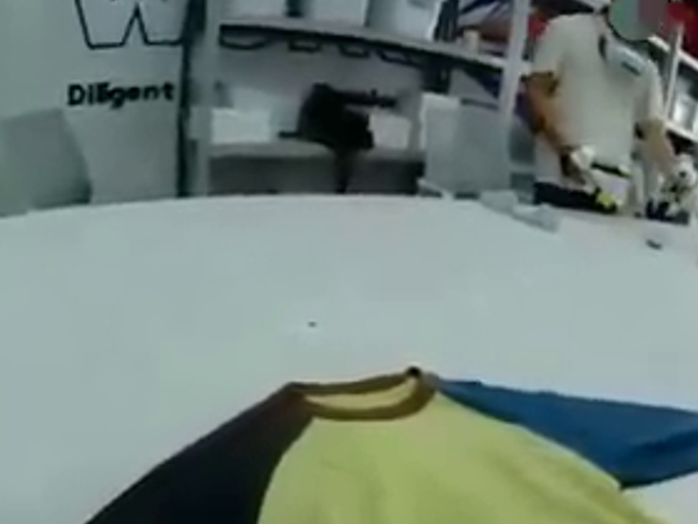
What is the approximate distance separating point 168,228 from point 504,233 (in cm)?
68.0

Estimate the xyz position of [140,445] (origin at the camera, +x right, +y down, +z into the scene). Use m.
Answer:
(-0.160, 0.135, 0.364)

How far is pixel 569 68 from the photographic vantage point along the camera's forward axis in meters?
1.525

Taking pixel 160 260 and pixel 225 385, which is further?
pixel 160 260

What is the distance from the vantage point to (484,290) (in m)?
0.759

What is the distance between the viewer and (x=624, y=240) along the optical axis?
1.298 m

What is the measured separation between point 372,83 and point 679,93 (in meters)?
2.459

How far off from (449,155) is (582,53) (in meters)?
1.051

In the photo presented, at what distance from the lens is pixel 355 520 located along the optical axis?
29.7 cm

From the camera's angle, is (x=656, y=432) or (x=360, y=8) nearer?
(x=656, y=432)

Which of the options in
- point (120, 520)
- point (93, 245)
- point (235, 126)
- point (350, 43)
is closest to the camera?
point (120, 520)

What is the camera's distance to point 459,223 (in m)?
1.129

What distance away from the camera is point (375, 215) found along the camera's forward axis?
1081 mm

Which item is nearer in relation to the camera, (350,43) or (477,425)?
(477,425)

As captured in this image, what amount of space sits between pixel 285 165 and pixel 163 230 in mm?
1575

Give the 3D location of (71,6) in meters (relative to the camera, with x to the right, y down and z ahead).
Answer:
(-1.281, -1.316, 2.090)

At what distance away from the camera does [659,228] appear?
165.6 cm

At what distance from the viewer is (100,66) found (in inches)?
89.71

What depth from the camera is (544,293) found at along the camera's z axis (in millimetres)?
791

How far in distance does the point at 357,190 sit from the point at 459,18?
4.781 feet

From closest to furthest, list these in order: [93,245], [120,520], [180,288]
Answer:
[120,520], [180,288], [93,245]

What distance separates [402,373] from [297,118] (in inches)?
92.04

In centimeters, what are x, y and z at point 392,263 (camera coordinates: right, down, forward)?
(6.6, 0.1, 81.0)
